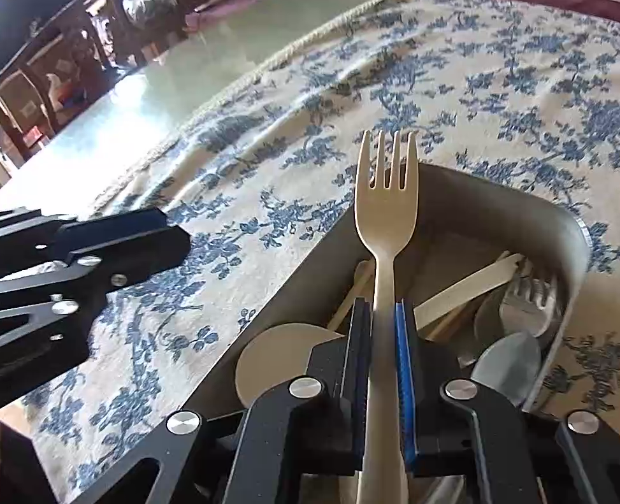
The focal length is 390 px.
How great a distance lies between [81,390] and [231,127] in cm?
29.4

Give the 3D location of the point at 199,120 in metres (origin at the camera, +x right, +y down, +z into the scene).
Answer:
(-0.138, -0.152, 0.441)

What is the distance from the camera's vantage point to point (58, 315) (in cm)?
9.6

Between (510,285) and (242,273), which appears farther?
(242,273)

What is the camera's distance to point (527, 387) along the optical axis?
151mm

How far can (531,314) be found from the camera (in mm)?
170

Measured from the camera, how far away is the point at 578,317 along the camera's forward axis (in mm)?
179

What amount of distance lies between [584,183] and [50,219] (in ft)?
1.076

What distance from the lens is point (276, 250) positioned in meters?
0.278

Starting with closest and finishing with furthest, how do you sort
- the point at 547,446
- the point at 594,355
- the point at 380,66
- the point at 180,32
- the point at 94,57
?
the point at 547,446 → the point at 594,355 → the point at 380,66 → the point at 94,57 → the point at 180,32

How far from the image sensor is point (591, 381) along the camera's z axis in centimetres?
15.6

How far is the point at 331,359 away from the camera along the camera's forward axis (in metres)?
0.099

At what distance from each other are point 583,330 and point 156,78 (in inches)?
28.08

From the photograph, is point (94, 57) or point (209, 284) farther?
point (94, 57)

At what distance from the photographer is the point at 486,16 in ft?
1.401

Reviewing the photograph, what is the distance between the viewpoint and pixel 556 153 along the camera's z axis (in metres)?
0.254

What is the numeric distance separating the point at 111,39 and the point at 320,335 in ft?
5.419

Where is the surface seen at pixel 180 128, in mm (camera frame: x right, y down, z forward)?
(-163, -144, 444)

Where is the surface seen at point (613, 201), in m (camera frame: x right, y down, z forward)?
(0.209, -0.032, 0.212)

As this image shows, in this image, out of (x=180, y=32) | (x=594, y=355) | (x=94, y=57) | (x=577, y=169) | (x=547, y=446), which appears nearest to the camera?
(x=547, y=446)

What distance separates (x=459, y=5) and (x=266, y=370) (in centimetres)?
58.4

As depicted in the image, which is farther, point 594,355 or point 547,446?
point 594,355

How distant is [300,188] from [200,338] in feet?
0.457
